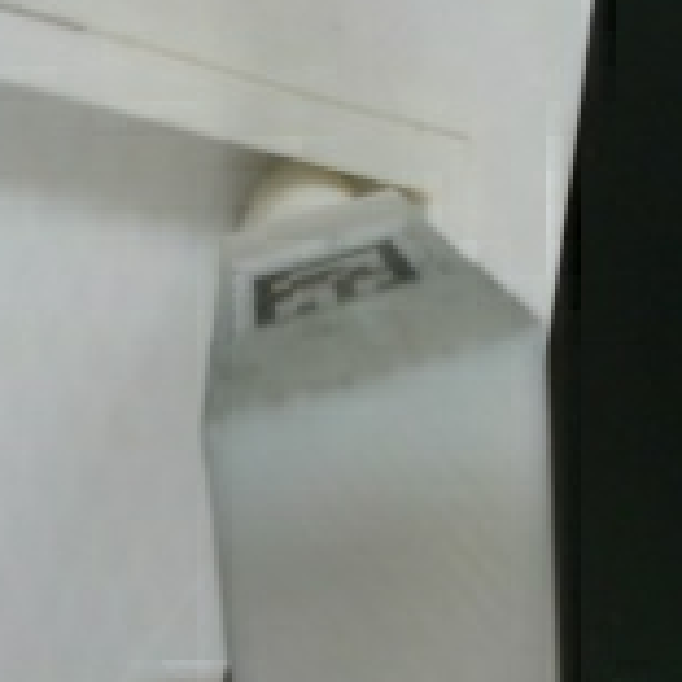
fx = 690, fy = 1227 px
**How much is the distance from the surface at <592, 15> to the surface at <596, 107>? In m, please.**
Approximately 0.012 m.

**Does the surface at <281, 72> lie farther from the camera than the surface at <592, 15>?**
nope

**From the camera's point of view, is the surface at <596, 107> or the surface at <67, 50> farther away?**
The surface at <596, 107> lies farther out.

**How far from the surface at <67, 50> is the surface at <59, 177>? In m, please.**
That's roughly 0.033 m.

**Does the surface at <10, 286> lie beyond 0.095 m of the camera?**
yep

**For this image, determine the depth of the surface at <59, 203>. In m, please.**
About 0.151 m.

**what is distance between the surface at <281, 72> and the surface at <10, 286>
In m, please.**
Roughly 0.070 m in a straight line.

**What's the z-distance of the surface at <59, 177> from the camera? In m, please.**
0.150 m, roughly.

